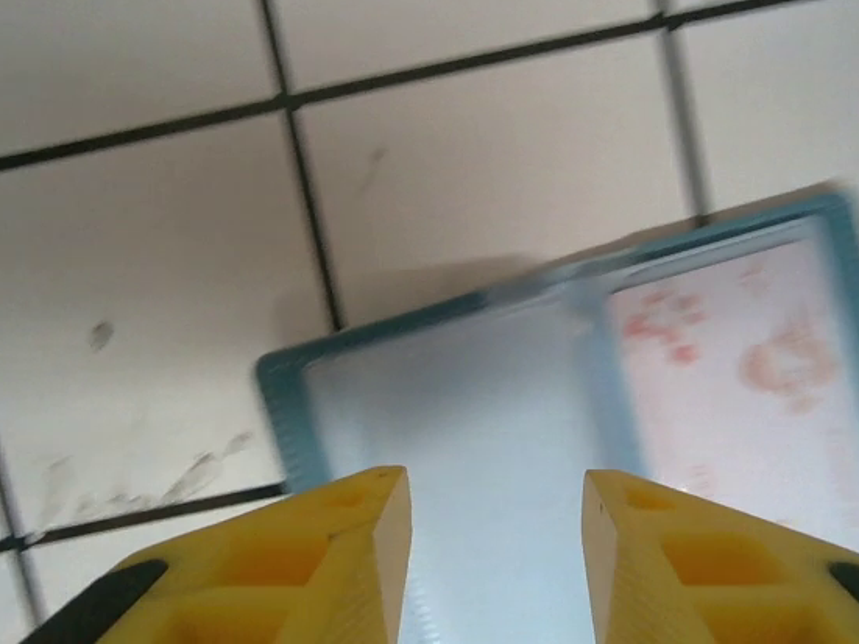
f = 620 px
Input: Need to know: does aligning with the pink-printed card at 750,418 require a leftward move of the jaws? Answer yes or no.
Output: No
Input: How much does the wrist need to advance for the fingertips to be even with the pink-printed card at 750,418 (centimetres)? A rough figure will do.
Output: 6 cm
